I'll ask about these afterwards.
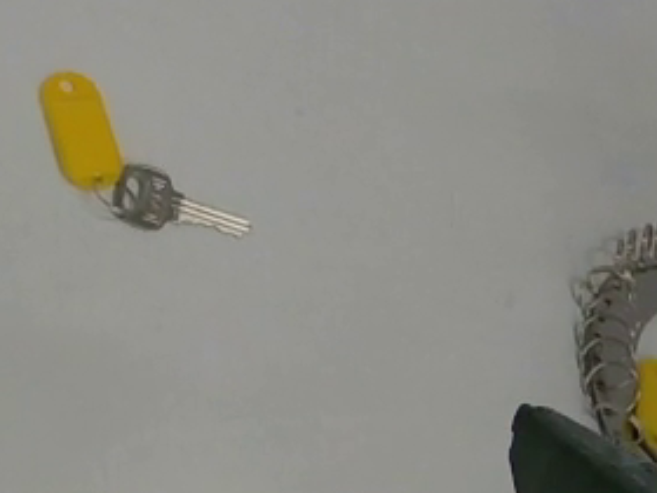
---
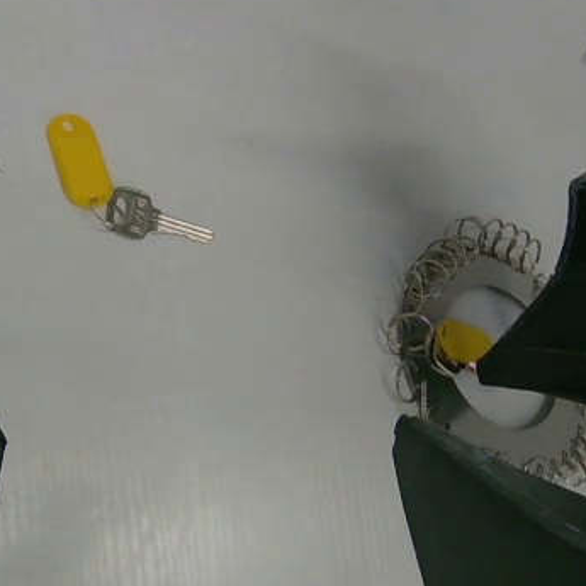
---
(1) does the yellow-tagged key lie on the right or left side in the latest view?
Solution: Left.
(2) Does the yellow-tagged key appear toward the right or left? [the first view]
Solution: Left.
